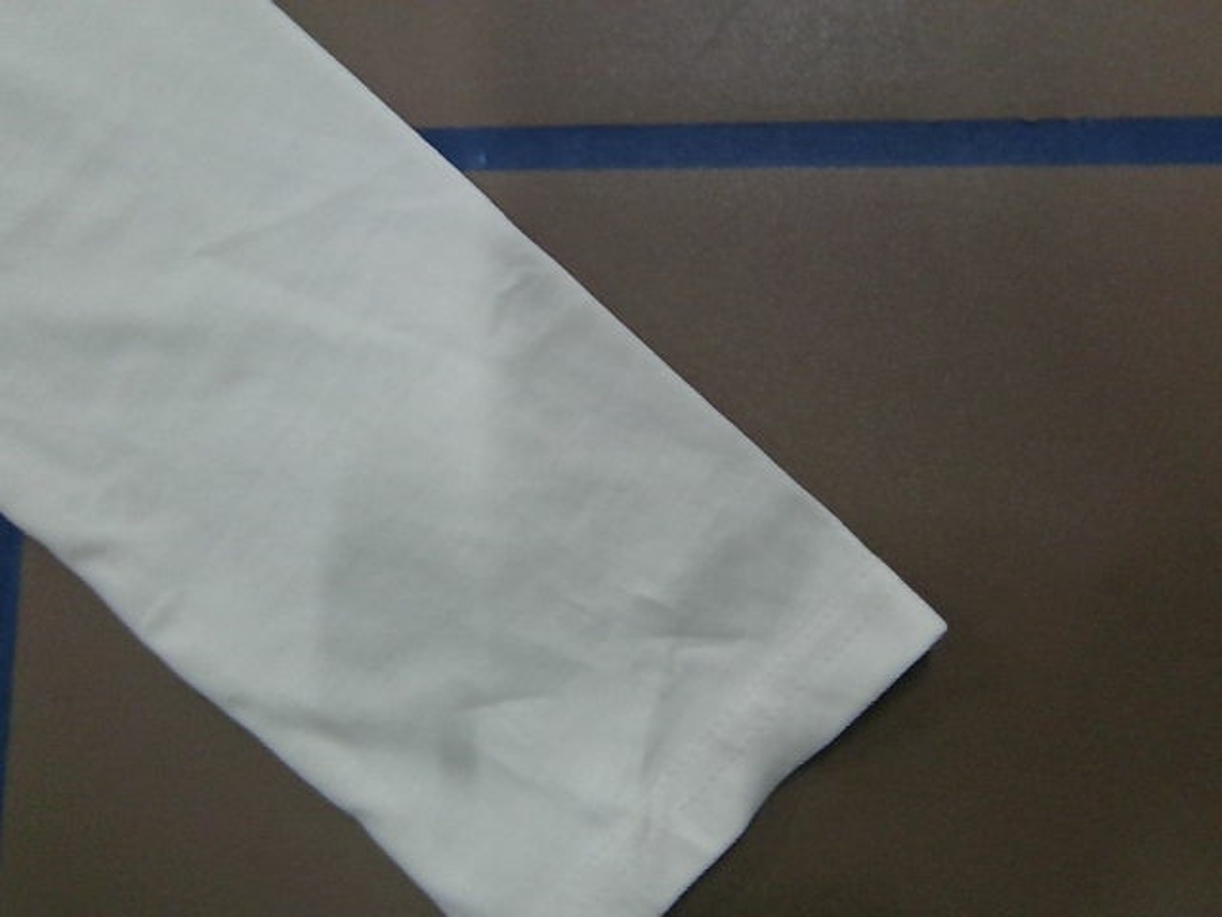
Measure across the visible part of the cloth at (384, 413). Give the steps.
Physical size ≈ 12.6 cm
Opposite edges: (163, 658), (535, 248)
Size in pixels = √((535 - 163)² + (658 - 248)²) = 554 px
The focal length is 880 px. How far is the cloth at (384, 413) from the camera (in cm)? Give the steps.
Distance from the camera = focal length · physical size / size in pixels = 880 · 12.6 / 554 = 20.0 cm
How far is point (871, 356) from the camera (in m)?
0.189
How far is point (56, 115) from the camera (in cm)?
21.2
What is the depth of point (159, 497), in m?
0.202
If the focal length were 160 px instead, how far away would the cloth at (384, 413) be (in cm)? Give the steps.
Distance from the camera = focal length · physical size / size in pixels = 160 · 12.6 / 554 = 3.6 cm
